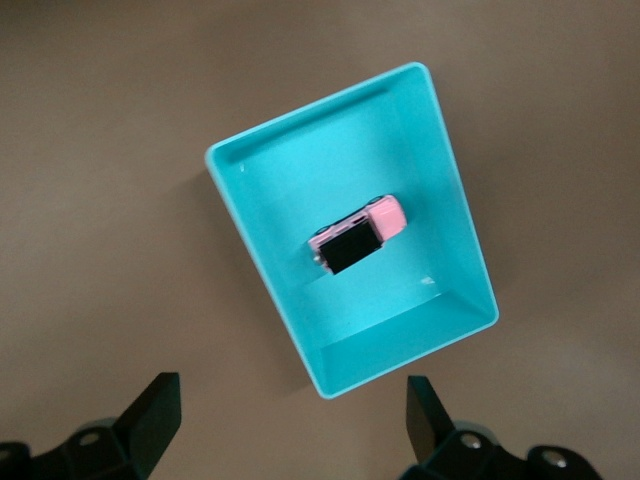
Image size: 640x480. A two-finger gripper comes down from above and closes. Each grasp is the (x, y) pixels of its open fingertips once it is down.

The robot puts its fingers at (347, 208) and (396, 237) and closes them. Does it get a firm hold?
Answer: Yes

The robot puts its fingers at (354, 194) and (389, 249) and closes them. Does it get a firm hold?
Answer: Yes

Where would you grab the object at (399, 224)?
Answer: [[340, 206], [362, 262]]

